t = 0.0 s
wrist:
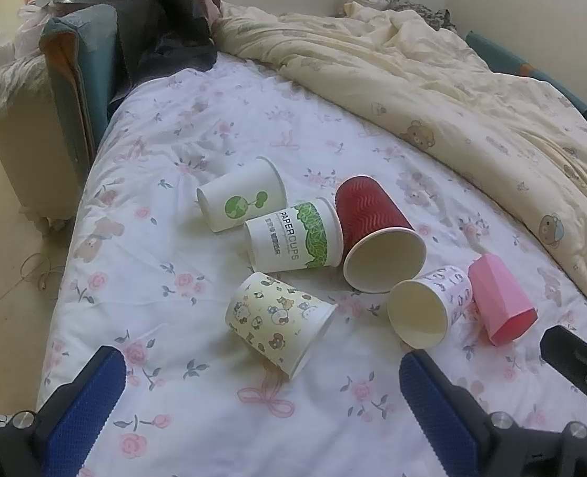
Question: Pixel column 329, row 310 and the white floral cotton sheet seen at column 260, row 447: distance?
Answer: 11.7 cm

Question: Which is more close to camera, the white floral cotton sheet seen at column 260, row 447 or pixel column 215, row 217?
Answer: the white floral cotton sheet seen at column 260, row 447

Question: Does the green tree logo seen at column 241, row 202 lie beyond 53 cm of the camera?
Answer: no

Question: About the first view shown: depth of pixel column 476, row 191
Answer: 49.7 cm

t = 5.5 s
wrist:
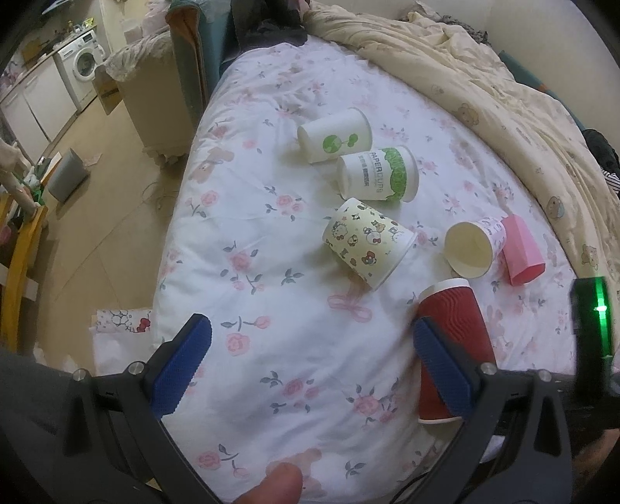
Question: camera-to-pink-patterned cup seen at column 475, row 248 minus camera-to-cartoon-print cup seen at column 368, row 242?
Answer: 3.2 cm

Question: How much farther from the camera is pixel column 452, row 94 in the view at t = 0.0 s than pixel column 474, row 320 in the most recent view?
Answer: 56.0 cm

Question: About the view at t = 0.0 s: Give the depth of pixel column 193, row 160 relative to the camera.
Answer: 44.1 cm

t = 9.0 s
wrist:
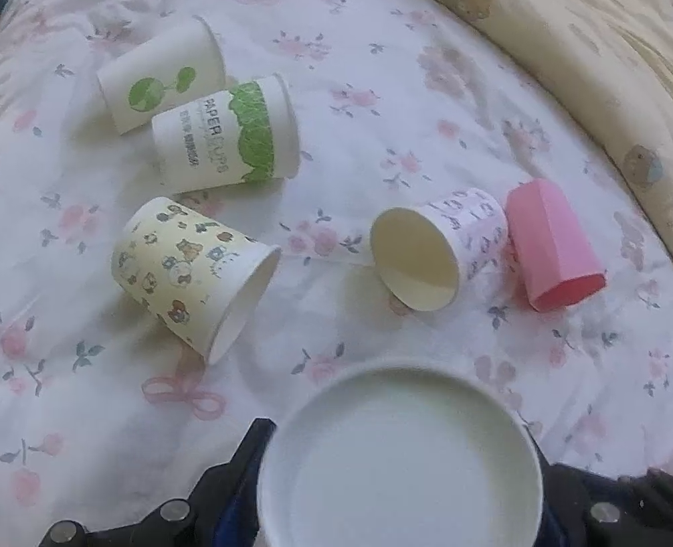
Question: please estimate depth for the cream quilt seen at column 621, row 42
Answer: 46.8 cm

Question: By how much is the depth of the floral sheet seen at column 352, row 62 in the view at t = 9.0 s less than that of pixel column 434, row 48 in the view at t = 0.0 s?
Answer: 58.0 cm

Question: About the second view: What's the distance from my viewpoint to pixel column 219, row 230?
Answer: 23.0 cm

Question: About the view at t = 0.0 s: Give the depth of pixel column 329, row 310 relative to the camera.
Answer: 23.2 cm

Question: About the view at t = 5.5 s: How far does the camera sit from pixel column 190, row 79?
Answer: 34.1 cm

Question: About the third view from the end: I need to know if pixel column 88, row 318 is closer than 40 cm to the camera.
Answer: yes

